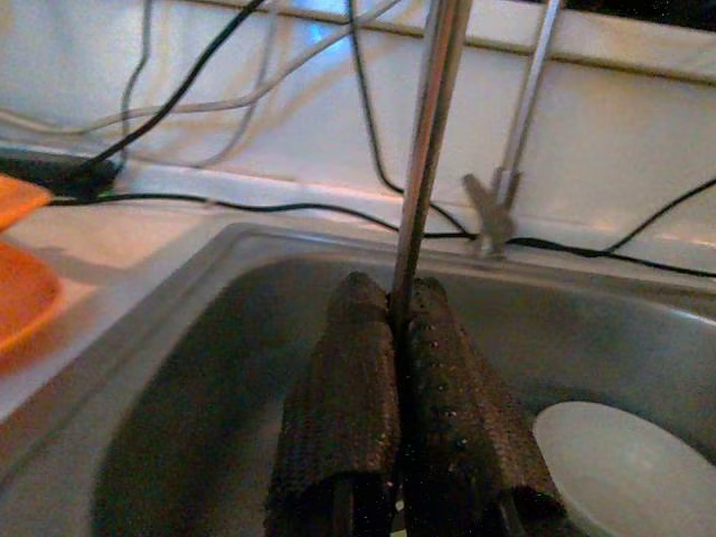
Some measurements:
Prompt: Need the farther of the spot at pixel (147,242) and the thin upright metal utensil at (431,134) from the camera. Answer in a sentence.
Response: When the spot at pixel (147,242) and the thin upright metal utensil at (431,134) are compared by camera distance, the farther is the spot at pixel (147,242).

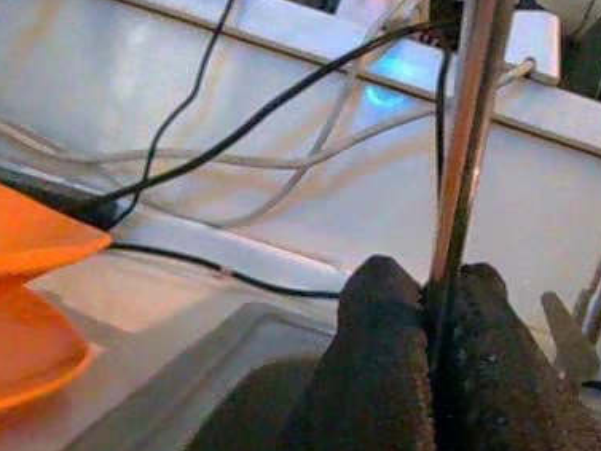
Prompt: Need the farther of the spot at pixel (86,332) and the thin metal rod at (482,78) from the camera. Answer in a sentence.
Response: When the spot at pixel (86,332) and the thin metal rod at (482,78) are compared by camera distance, the farther is the spot at pixel (86,332).

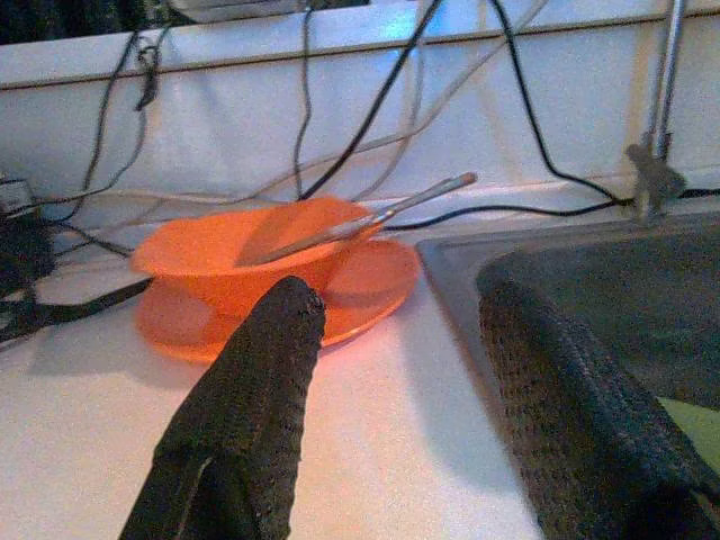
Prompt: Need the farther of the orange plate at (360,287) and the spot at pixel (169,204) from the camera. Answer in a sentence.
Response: When the orange plate at (360,287) and the spot at pixel (169,204) are compared by camera distance, the farther is the spot at pixel (169,204).

